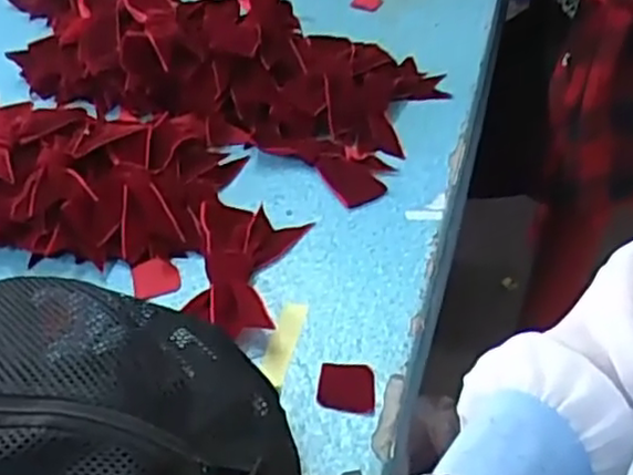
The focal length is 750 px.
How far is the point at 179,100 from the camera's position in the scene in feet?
2.213

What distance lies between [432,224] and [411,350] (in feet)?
0.401

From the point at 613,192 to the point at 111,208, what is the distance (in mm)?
642

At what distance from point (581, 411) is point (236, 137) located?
0.390 metres

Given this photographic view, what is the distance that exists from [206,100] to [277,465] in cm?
39.4

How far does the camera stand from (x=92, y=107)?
0.733 m

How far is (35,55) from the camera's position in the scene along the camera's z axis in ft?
2.366

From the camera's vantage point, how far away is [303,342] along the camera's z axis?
0.477m

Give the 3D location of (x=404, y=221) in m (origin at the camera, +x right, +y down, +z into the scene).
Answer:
(0.066, -0.012, 0.560)

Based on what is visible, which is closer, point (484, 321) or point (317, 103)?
point (317, 103)

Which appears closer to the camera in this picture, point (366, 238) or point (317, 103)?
point (366, 238)

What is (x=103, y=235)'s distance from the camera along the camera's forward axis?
550 mm

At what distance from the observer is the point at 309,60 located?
2.145 feet

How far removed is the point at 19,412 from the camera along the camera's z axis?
0.357m

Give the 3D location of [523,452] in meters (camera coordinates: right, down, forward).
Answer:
(0.092, 0.096, 0.330)

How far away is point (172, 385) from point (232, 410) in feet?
0.114

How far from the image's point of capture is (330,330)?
485 mm

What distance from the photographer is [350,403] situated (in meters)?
0.441

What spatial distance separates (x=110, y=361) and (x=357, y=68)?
14.94 inches

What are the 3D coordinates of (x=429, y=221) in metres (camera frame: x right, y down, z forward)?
(0.084, -0.011, 0.555)

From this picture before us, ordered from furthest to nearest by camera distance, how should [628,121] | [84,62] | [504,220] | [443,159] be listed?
[504,220]
[628,121]
[84,62]
[443,159]

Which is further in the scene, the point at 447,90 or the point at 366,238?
the point at 447,90

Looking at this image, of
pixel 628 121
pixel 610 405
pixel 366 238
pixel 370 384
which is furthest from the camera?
pixel 628 121
